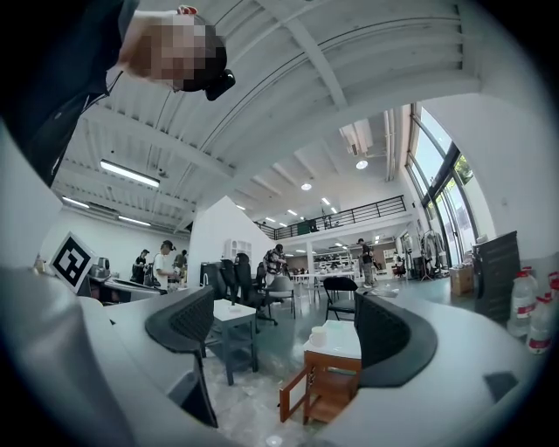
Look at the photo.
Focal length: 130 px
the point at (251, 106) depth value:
3.8 feet
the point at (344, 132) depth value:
12.2 feet
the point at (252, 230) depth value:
16.5 feet
